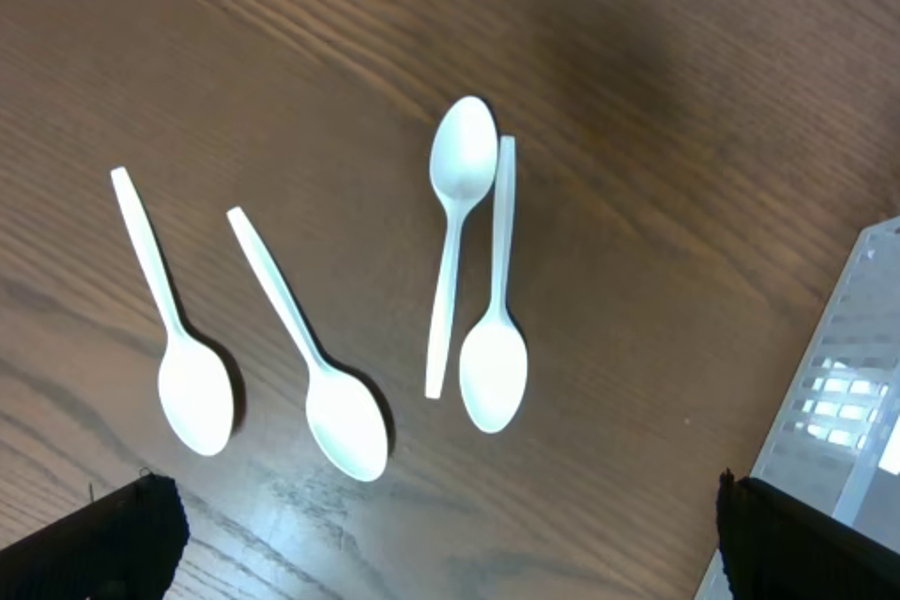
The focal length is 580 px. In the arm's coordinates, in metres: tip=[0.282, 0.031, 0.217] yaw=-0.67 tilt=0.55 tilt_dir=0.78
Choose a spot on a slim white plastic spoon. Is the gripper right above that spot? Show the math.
Slim white plastic spoon: pixel (494, 354)
Spot straight below the gripper: (412, 399)
Offset right in the image ≈ 0.045 m
Offset up in the image ≈ 0.025 m
Image right, in the arm's axes = (cos(yaw), sin(yaw)) = (cos(-0.67), sin(-0.67)) = (0.784, -0.621)
Image up, in the arm's axes = (-sin(yaw), cos(yaw)) = (0.621, 0.784)
Move = offset right × image right + offset up × image up = 0.045 × (0.784, -0.621) + 0.025 × (0.621, 0.784) = (0.051, -0.008) m
New position = tip + move = (0.282, 0.031) + (0.051, -0.008) = (0.333, 0.023) m
Distance to move = √(0.051² + (-0.008)²) = 0.052 m
Lined up (within 0.02 m)? 0.052 ≥ 0.02, so no
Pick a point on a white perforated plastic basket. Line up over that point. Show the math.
White perforated plastic basket: pixel (874, 369)
Spot straight below the gripper: (412, 399)
Offset right in the image ≈ 0.225 m
Offset up in the image ≈ 0.021 m
Image right, in the arm's axes = (cos(yaw), sin(yaw)) = (cos(-0.67), sin(-0.67)) = (0.784, -0.621)
Image up, in the arm's axes = (-sin(yaw), cos(yaw)) = (0.621, 0.784)
Move = offset right × image right + offset up × image up = 0.225 × (0.784, -0.621) + 0.021 × (0.621, 0.784) = (0.189, -0.123) m
New position = tip + move = (0.282, 0.031) + (0.189, -0.123) = (0.471, -0.092) m
Distance to move = √(0.189² + (-0.123)²) = 0.225 m
Already lined up (within 0.02 m)? 0.225 ≥ 0.02, so no
